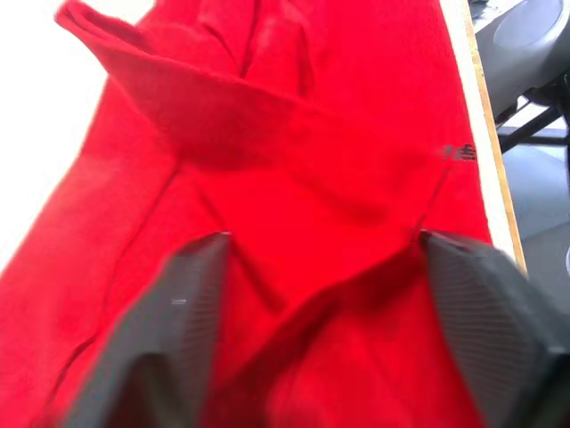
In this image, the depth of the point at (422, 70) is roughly 125 mm.
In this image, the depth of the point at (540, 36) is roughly 285 mm.
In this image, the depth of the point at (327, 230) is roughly 101 mm.
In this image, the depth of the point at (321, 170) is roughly 104 mm.
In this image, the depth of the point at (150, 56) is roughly 93 mm.
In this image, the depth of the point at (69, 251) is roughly 101 mm.
